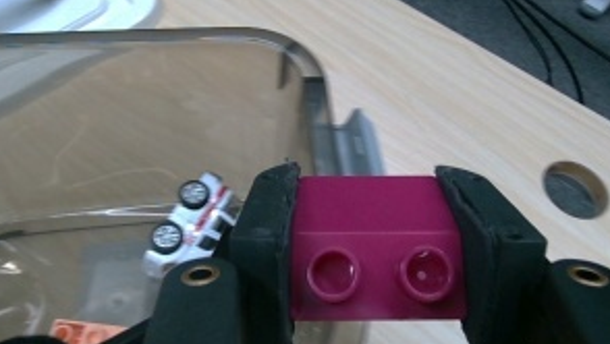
Question: Is the magenta brick at x=374, y=245 farther from the camera than the spot at x=57, y=274, or is it the other way around? Answer in a sentence.
Answer: In this photo, of the magenta brick at x=374, y=245 and the spot at x=57, y=274, the more distant one is the spot at x=57, y=274.

Question: Need depth of the spot at x=372, y=235 from the camera. Answer in a sentence.
Answer: The distance from the camera to the spot at x=372, y=235 is 8.2cm.

Question: how far away is the spot at x=399, y=293 from the camera in this shot
Answer in a sentence.
Answer: By my estimate, the spot at x=399, y=293 is 8.2cm from the camera.

